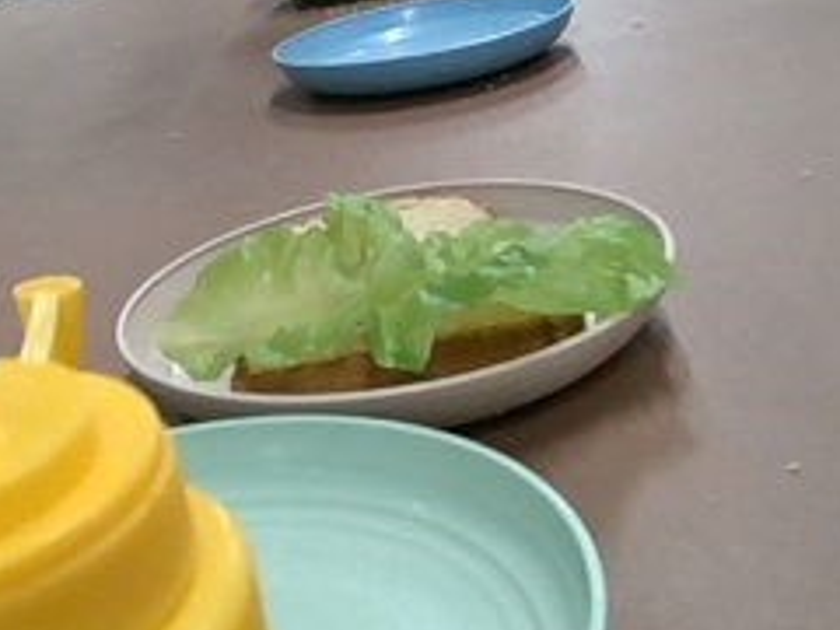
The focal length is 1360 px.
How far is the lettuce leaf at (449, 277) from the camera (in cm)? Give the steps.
True size ≈ 15.6 cm
Opposite edges: (191, 290), (670, 267)
Size in the image = √((670 − 191)² + (290 − 267)²) = 480 px
Depth = focal length × true size ÷ size in the image = 1360 × 15.6 ÷ 480 = 44.2 cm
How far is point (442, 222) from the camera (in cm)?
52.6
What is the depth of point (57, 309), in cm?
18.6
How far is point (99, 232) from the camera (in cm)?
68.8
